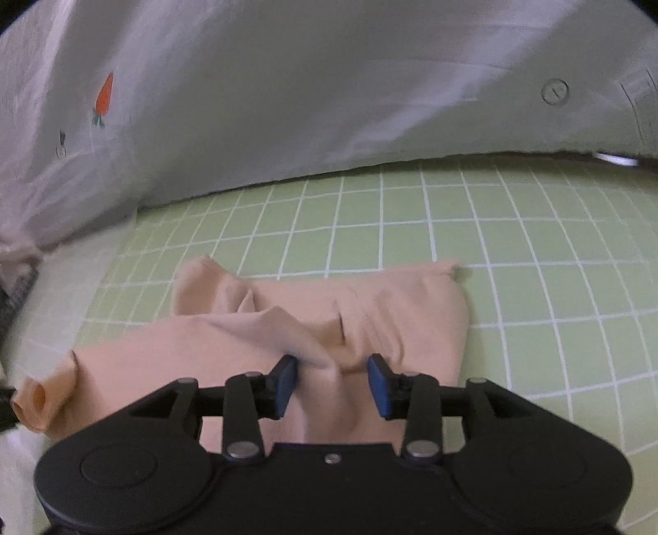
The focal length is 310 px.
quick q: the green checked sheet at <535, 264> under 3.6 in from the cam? No.
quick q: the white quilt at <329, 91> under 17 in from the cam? Yes.
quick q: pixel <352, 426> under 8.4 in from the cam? Yes.
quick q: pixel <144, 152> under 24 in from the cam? Yes.
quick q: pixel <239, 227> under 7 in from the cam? No.
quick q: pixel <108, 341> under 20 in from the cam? Yes.
